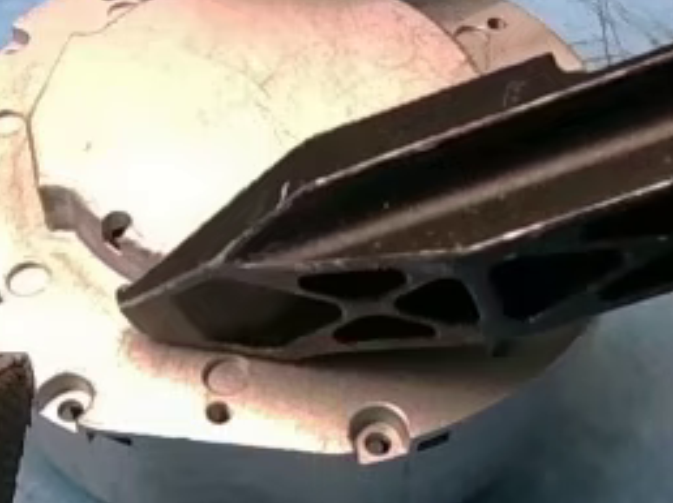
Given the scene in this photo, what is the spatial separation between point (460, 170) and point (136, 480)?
0.193 feet

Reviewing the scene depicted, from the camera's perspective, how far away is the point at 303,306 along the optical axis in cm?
11.0

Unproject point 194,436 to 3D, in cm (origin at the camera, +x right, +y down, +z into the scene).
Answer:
(-1.6, 2.1, 11.4)

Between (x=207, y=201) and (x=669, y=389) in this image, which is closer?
(x=207, y=201)

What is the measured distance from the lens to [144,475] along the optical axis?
124 mm

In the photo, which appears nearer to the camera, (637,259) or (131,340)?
(637,259)

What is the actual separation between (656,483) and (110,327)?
8.2 centimetres

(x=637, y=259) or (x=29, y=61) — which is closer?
(x=637, y=259)

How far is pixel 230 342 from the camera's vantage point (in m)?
0.117

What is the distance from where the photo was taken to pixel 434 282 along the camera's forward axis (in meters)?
0.105

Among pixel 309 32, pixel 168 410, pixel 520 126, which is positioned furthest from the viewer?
pixel 309 32

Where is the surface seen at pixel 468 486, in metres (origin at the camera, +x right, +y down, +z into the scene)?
(0.017, 0.031, 0.136)

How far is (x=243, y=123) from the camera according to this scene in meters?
0.131

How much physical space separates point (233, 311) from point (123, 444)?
0.022 m

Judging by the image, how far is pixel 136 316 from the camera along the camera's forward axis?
117mm

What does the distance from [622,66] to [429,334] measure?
0.109 ft

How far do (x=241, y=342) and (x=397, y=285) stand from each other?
24mm

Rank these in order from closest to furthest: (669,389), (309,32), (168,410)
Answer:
(168,410) < (309,32) < (669,389)

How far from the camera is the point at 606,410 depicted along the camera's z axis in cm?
16.0

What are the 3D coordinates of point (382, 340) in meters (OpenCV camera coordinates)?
(0.005, 0.010, 0.111)

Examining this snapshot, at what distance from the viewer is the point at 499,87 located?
9.9 cm

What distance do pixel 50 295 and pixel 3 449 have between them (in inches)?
1.27

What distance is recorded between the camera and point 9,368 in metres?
0.098
